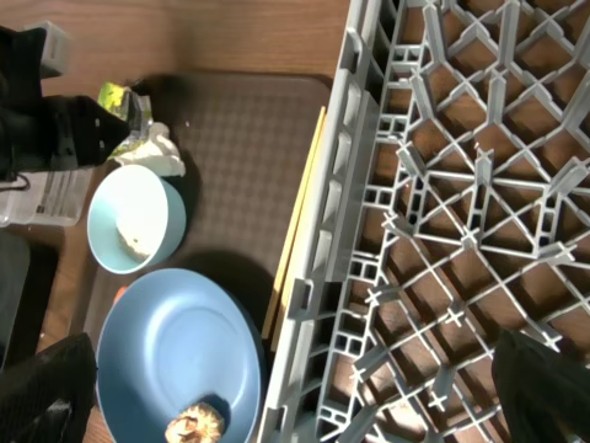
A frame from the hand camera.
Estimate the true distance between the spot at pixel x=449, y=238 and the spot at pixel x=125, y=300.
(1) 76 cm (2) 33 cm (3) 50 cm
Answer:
2
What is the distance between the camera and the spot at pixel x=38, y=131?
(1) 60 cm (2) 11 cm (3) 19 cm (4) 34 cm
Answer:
4
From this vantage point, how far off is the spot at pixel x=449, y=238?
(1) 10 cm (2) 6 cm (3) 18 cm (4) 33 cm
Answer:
4
